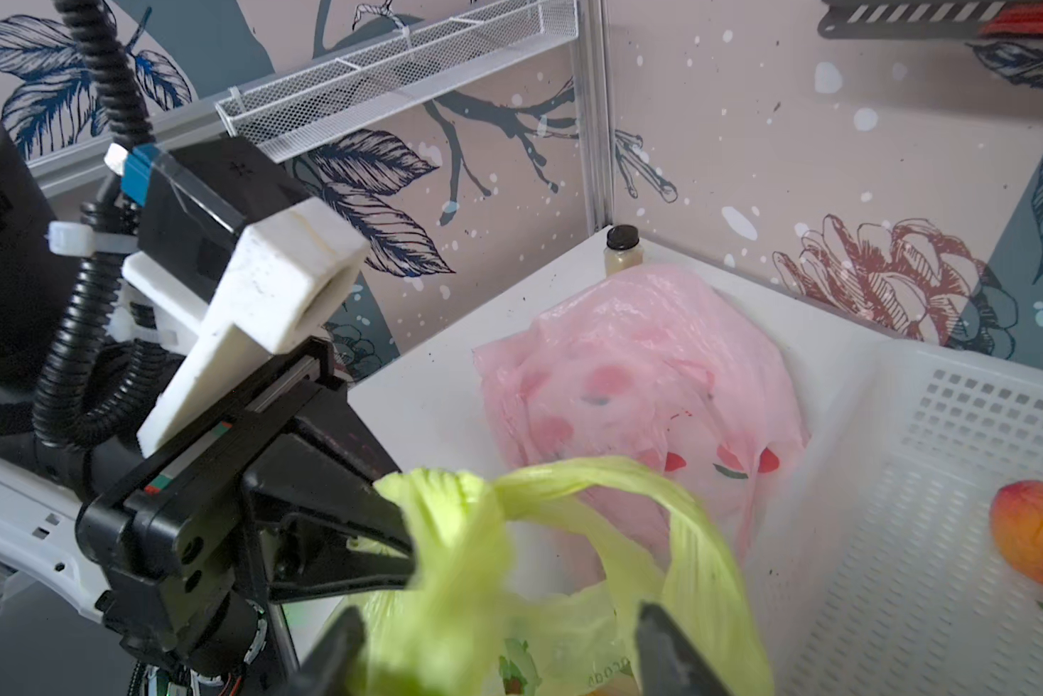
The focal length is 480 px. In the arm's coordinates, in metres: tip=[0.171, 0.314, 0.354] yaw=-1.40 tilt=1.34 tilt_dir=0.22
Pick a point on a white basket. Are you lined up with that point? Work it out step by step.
White basket: at (932, 677)
Where the gripper would land if lowered straight down: below the image
Offset right in the image ≈ 0.250 m
Offset up in the image ≈ 0.086 m
Image right, in the arm's axes = (cos(yaw), sin(yaw)) = (cos(-1.40), sin(-1.40)) = (0.170, -0.985)
Image up, in the arm's axes = (-sin(yaw), cos(yaw)) = (0.985, 0.170)
Move = offset right × image right + offset up × image up = 0.250 × (0.170, -0.985) + 0.086 × (0.985, 0.170) = (0.127, -0.232) m
Target = tip + move = (0.171, 0.314) + (0.127, -0.232) = (0.298, 0.082) m
Distance to move = √(0.127² + (-0.232)²) = 0.264 m
Lined up (within 0.02 m)? 0.264 ≥ 0.02, so no
